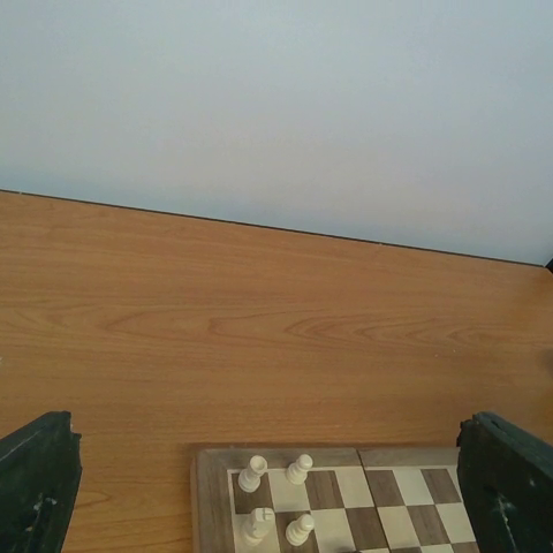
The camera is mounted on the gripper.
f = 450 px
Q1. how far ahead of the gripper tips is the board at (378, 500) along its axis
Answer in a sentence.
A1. Depth-wise, along the approach, the board lies in front of the fingers by 0.187m.

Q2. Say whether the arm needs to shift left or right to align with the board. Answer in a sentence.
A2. With the gripper as reference, the board sits to the right.

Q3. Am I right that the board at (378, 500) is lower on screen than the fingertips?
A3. Yes.

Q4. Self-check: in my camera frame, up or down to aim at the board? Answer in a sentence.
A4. In the wrist camera frame, the gripper points at the board by going down.

